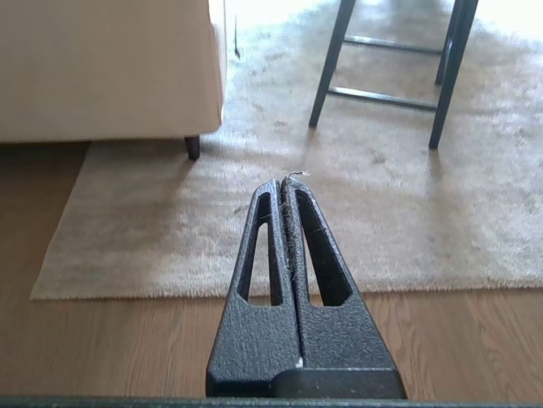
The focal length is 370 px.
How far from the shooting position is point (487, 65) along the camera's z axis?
1.439 m

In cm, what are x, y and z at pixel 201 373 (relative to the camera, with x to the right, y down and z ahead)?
(-14.0, 33.6, 71.2)

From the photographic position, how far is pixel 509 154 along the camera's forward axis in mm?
1123

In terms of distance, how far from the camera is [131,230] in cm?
91.6

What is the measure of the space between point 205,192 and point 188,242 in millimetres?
167

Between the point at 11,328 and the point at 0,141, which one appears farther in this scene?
the point at 0,141

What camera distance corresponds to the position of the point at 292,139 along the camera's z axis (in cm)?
114.9

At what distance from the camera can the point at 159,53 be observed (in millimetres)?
772

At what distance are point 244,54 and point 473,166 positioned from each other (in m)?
0.945

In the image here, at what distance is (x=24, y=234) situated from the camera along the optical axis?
913mm

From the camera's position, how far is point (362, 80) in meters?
1.369

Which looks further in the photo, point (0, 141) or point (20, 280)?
point (0, 141)

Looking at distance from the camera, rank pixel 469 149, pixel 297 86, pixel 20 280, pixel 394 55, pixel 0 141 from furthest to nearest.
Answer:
pixel 394 55 > pixel 297 86 > pixel 469 149 > pixel 0 141 > pixel 20 280

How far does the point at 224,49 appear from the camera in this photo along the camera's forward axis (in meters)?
0.930

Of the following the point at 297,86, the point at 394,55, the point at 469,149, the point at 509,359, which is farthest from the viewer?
the point at 394,55

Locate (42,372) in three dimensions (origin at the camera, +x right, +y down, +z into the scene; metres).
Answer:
(-0.464, 0.340, 0.706)

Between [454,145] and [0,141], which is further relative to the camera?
[454,145]

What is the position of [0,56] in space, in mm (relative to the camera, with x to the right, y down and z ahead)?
(-580, -316, 747)

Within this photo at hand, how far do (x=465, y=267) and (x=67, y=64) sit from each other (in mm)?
1012

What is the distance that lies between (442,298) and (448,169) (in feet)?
1.383

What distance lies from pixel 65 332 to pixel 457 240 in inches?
36.76

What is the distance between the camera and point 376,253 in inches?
34.99

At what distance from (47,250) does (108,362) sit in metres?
0.344
